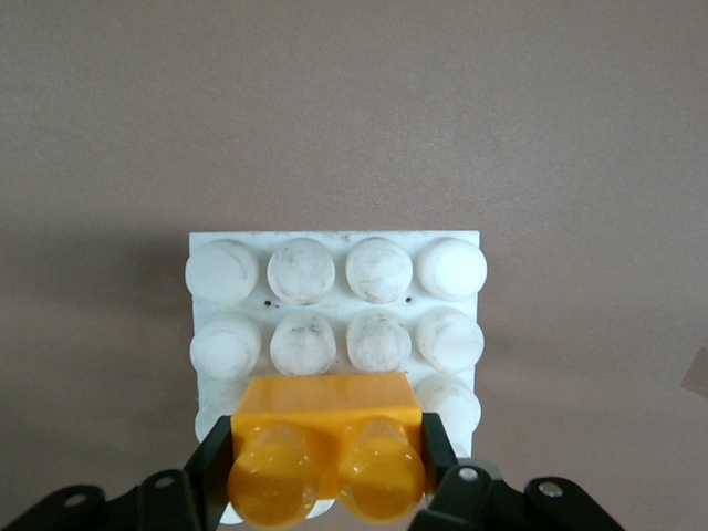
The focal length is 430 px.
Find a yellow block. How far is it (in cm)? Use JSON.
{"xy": [333, 436], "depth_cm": 13.9}
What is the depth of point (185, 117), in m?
0.180
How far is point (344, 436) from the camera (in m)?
0.138
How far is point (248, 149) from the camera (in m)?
0.184
